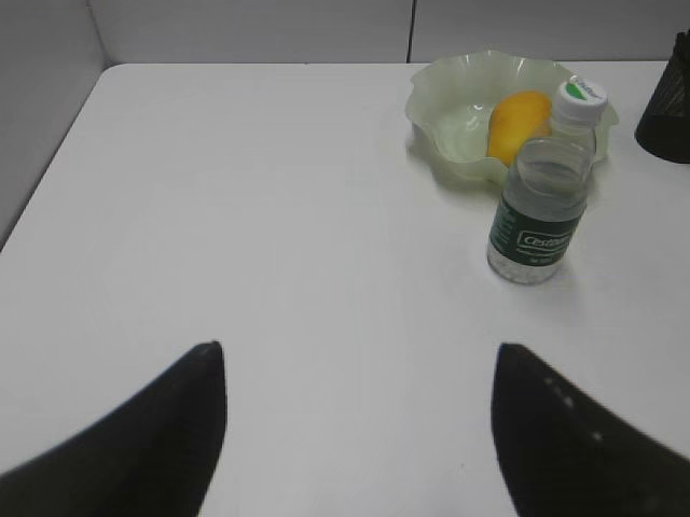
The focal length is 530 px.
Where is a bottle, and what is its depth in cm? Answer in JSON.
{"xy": [542, 204], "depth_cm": 38.2}
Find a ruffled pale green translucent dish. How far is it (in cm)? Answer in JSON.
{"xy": [456, 92], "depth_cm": 60.8}
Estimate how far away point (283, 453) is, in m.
0.35
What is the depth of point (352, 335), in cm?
40.9
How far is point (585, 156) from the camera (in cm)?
36.1
